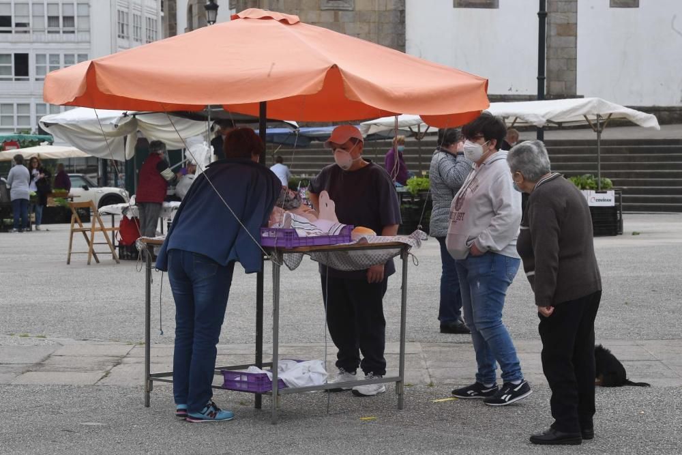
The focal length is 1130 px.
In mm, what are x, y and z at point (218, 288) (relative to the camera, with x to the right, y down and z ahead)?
(-686, 340, 6328)

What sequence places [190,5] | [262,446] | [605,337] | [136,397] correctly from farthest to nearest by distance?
[190,5]
[605,337]
[136,397]
[262,446]

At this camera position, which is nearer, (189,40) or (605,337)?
(189,40)

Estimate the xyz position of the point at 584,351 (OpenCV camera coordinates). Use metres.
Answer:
(1.27, 0.65, 5.91)

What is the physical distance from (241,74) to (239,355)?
339 centimetres

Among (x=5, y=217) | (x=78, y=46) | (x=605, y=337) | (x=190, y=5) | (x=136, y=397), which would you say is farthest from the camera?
(x=78, y=46)

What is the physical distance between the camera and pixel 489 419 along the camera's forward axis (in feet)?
21.3

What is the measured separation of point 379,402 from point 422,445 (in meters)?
1.20

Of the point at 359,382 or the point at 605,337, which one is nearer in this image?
the point at 359,382

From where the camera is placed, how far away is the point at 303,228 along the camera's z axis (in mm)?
6438

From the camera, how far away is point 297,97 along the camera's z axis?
770 cm

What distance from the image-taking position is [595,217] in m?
20.6

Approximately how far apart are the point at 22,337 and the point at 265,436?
4.18 meters

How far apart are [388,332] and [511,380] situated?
306cm

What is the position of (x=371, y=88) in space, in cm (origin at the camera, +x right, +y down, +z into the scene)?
(16, -72, 588)

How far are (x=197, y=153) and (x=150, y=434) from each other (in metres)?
8.65

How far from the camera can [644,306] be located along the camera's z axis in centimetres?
1113

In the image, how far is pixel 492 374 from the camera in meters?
7.05

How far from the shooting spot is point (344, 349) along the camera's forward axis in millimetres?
7230

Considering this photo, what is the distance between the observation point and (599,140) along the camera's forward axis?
71.4 feet

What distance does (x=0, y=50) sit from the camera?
74938mm

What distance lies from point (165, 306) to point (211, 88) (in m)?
5.98

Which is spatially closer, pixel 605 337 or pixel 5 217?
pixel 605 337
